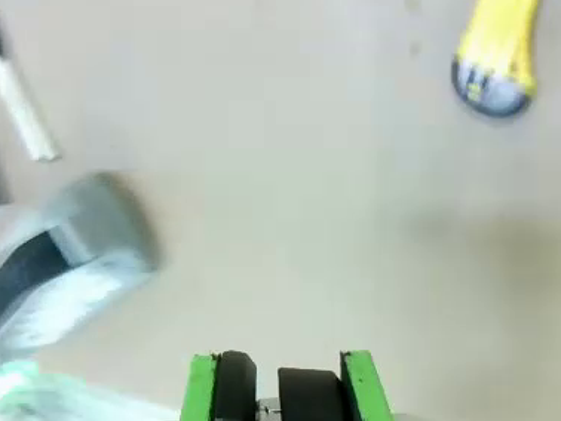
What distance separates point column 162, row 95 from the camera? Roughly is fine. 31cm
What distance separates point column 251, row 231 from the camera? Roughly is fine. 32cm
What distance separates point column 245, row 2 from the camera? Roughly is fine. 27cm
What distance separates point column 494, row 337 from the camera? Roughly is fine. 27cm
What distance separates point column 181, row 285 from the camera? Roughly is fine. 36cm
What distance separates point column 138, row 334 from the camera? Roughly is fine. 40cm
